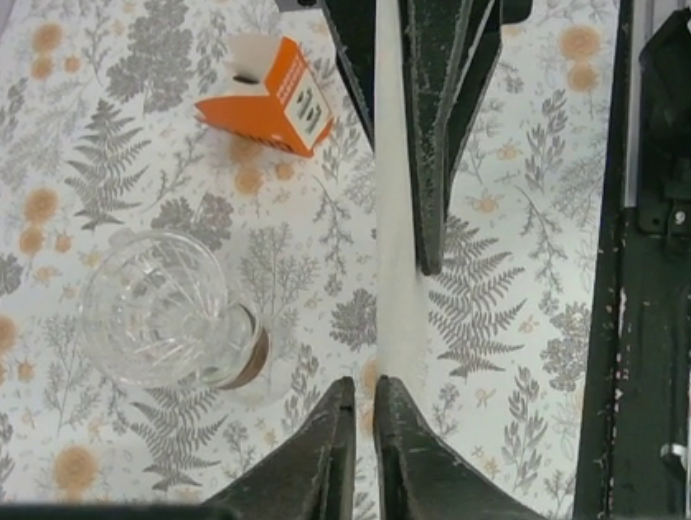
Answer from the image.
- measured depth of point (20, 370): 66.9 centimeters
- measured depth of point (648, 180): 58.7 centimeters
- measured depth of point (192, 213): 68.5 centimeters
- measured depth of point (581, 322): 56.8 centimeters
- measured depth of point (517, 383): 56.4 centimeters
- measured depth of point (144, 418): 62.6 centimeters
